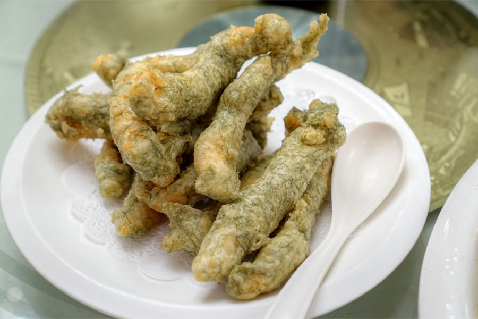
Prompt: Which is the more distant of the spot at 124,170 and the pile of fried food?
Response: The spot at 124,170.

Prompt: Is the fried fish piece at 242,111 at less than 60 cm from the camera?
Response: Yes.

Prompt: From where this photo was taken, how far away is the spot at 281,44?
Response: 38.1 cm.

Prompt: Please tell me the depth of the spot at 293,249 as seen from the camera.
Response: 33.4 cm.

